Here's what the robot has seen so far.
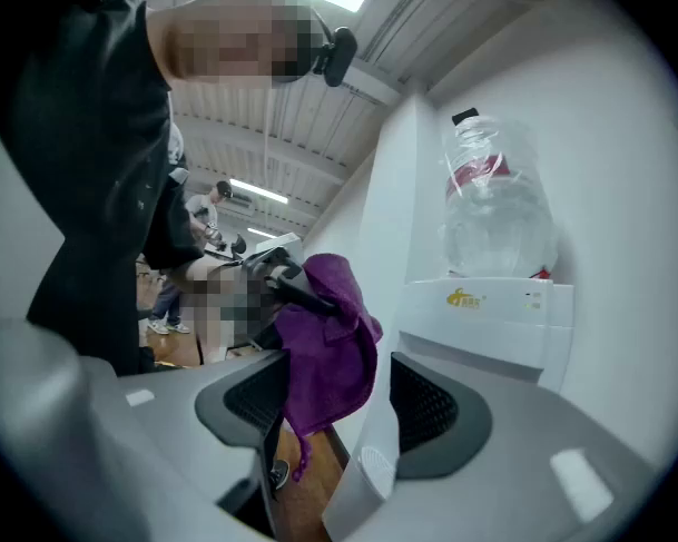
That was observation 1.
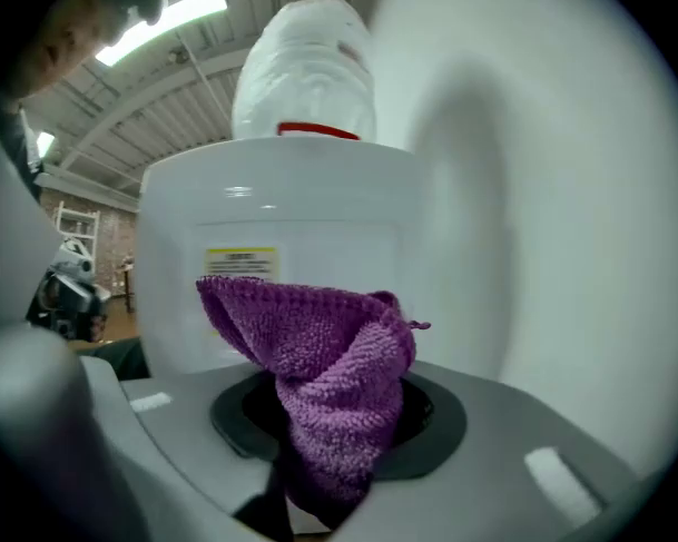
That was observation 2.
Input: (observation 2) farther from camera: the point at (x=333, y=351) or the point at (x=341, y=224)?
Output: the point at (x=341, y=224)
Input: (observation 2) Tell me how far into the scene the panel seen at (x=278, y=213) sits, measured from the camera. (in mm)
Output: 130 mm
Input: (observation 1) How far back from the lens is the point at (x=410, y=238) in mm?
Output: 655 mm
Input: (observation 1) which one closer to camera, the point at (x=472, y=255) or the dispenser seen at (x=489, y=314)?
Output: the dispenser seen at (x=489, y=314)
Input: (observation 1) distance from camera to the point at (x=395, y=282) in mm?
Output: 667 mm
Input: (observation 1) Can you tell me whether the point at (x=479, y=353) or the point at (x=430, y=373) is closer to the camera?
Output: the point at (x=430, y=373)
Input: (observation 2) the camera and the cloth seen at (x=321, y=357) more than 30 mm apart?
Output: yes
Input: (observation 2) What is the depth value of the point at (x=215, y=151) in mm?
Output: 116 mm
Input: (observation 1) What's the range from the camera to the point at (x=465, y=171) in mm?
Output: 279 mm
